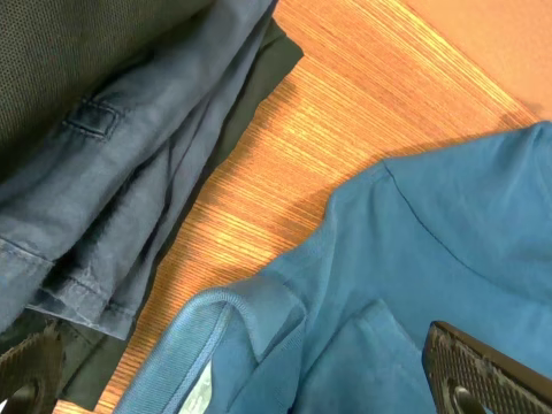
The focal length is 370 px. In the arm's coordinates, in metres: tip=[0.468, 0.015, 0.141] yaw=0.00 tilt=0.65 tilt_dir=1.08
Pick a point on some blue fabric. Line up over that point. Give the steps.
Blue fabric: pixel (446, 243)
Spot straight below the gripper: (163, 284)
Offset right in the image: about 0.233 m
Offset up in the image: about 0.029 m
Image right, in the arm's axes = (cos(yaw), sin(yaw)) = (cos(0.00), sin(0.00)) = (1.000, 0.000)
Image up, in the arm's axes = (-sin(yaw), cos(yaw)) = (0.000, 1.000)
Move = offset right * image right + offset up * image up = 0.233 * (1.000, 0.000) + 0.029 * (0.000, 1.000) = (0.233, 0.029) m
Target = tip + move = (0.468, 0.015) + (0.233, 0.029) = (0.701, 0.044) m
Length of the move = sqrt(0.233^2 + 0.029^2) = 0.235 m
Lined up to begin with (within 0.02 m)? 0.235 >= 0.02, so no
